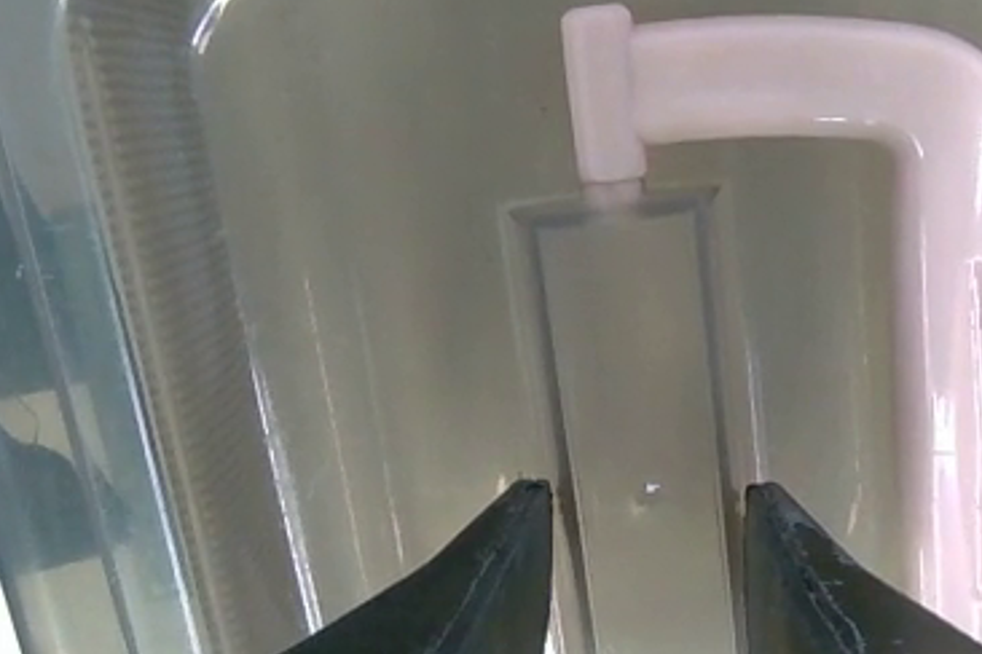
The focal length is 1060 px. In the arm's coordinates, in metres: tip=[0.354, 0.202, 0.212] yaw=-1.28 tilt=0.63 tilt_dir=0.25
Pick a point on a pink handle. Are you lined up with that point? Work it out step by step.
Pink handle: at (910, 89)
Going straight down, the gripper lands at: (646, 480)
Offset right in the image ≈ 0.038 m
Offset up in the image ≈ 0.054 m
Image right, in the arm's axes = (cos(yaw), sin(yaw)) = (cos(-1.28), sin(-1.28)) = (0.287, -0.958)
Image up, in the arm's axes = (-sin(yaw), cos(yaw)) = (0.958, 0.287)
Move = offset right × image right + offset up × image up = 0.038 × (0.287, -0.958) + 0.054 × (0.958, 0.287) = (0.063, -0.021) m
New position = tip + move = (0.354, 0.202) + (0.063, -0.021) = (0.417, 0.181) m
Length of the move = √(0.063² + (-0.021)²) = 0.066 m
Lined up (within 0.02 m)? 0.066 ≥ 0.02, so no
